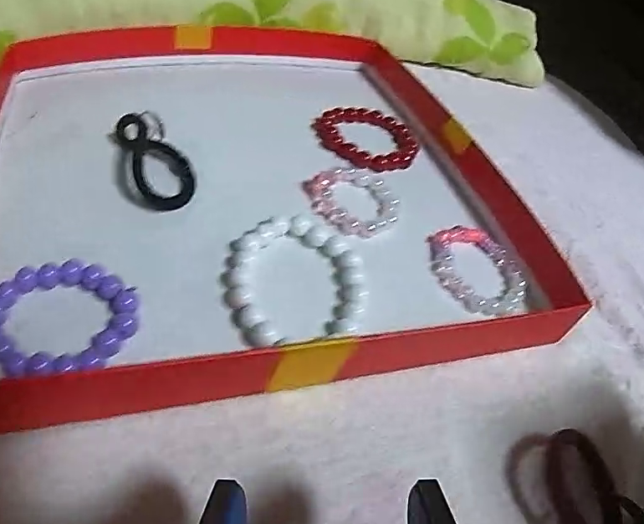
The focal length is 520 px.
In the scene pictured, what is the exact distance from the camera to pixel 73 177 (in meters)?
0.226

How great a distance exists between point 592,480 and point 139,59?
359 millimetres

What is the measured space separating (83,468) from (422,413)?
0.122m

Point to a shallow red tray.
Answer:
(120, 387)

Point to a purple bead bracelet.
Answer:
(61, 327)

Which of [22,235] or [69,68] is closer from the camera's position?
[22,235]

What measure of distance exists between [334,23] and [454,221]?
21.8 centimetres

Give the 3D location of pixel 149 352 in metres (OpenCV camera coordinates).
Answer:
(-0.060, 0.030, 0.169)

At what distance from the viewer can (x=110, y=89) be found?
0.946 feet

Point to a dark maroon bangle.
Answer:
(578, 488)

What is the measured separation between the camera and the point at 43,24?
0.287 meters

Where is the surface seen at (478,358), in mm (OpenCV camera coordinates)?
(67, 40, 210)

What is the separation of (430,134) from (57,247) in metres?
0.232

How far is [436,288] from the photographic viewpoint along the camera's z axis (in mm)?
230

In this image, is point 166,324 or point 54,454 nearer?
point 54,454

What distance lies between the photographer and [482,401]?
19.4 cm

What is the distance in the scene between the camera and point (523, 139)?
40.6 cm

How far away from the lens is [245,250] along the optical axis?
211 millimetres

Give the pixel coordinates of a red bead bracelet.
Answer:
(364, 139)

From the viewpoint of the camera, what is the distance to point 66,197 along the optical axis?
215mm

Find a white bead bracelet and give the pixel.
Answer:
[293, 282]

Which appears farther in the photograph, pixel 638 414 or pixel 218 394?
pixel 638 414
